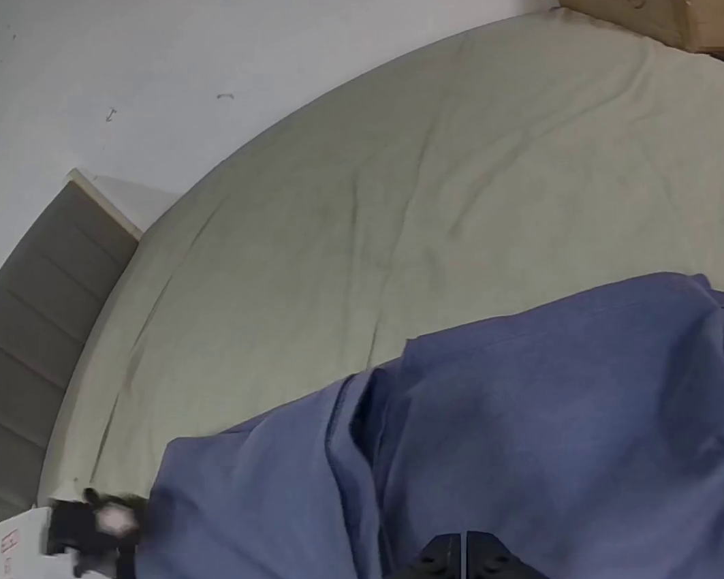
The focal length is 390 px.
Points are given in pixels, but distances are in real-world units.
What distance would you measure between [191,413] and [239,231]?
1.008ft

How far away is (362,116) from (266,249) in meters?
0.33

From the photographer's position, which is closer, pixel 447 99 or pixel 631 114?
pixel 631 114

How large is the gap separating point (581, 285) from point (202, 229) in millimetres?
697

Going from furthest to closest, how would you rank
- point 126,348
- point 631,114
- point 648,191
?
1. point 126,348
2. point 631,114
3. point 648,191

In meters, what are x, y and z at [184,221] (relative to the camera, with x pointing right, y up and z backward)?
(-0.437, 0.179, -0.905)

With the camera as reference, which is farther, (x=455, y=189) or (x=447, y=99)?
(x=447, y=99)

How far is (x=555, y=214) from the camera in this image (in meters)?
0.26

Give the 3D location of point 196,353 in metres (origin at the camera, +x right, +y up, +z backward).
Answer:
(-0.191, -0.063, -0.422)

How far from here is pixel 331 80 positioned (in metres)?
1.02

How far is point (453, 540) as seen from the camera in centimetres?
8.7

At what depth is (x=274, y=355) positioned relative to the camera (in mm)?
330

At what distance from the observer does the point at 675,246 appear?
0.19m

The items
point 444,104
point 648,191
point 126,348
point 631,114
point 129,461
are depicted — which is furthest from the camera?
point 126,348

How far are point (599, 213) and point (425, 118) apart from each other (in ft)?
1.09

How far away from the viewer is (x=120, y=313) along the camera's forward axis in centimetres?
79.1

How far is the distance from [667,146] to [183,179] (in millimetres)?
1302

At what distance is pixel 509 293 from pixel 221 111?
112.4cm

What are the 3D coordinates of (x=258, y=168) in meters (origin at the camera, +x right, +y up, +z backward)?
(-0.221, 0.255, -0.789)

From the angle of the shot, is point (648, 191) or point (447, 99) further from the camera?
point (447, 99)

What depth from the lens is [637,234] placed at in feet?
0.70

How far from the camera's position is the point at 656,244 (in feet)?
0.65

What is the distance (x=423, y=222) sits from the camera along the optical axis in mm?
336
